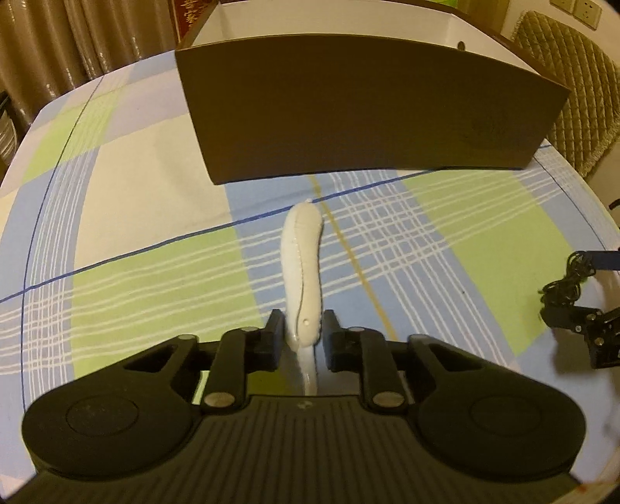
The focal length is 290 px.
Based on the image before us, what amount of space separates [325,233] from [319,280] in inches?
1.64

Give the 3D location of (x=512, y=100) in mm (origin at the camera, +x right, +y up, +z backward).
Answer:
(174, 122, -171)

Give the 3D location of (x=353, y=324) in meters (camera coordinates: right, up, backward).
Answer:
(0.030, -0.047, -0.170)

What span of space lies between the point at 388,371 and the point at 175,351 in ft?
0.214

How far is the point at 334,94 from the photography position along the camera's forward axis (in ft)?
0.557

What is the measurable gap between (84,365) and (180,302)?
0.296ft

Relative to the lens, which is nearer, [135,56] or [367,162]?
[367,162]

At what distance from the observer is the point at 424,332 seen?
165mm

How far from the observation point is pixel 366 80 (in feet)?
0.528

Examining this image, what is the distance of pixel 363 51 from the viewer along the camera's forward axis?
142 mm

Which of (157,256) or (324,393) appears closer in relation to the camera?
(324,393)

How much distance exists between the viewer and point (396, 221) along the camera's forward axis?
21.3 cm

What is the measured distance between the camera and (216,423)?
52mm

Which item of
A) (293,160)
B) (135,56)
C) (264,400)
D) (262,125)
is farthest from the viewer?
(135,56)

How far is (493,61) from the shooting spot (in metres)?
0.142

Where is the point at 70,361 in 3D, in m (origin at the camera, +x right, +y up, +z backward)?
(-0.168, -0.083, -0.144)

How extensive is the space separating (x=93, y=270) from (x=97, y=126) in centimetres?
23.5

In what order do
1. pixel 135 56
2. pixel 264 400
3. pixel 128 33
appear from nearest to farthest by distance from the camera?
1. pixel 264 400
2. pixel 128 33
3. pixel 135 56

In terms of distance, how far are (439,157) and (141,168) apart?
0.279 metres

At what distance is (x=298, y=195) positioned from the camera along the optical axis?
22.4 cm

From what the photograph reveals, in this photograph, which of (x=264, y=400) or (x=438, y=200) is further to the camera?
(x=438, y=200)

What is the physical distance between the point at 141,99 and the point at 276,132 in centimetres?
27.1

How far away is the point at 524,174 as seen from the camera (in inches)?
9.86
